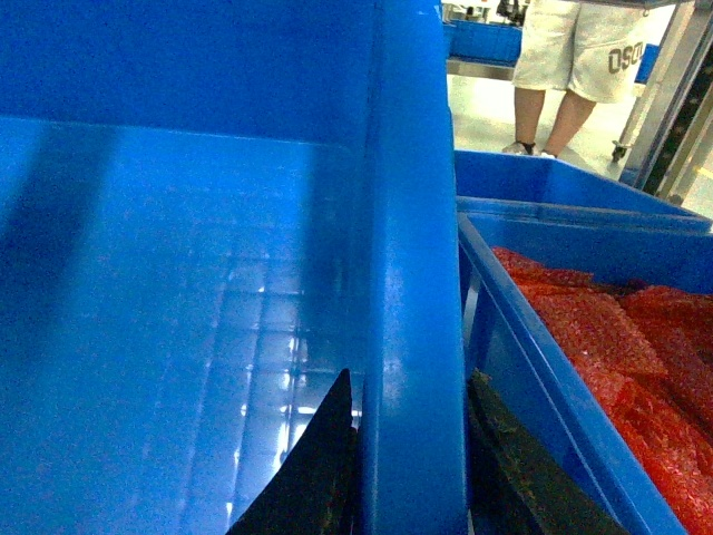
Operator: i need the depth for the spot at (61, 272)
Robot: 24.6 cm
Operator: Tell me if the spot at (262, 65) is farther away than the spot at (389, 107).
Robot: yes
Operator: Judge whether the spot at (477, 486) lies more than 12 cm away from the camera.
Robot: no
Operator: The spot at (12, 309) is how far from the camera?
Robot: 23.5 cm
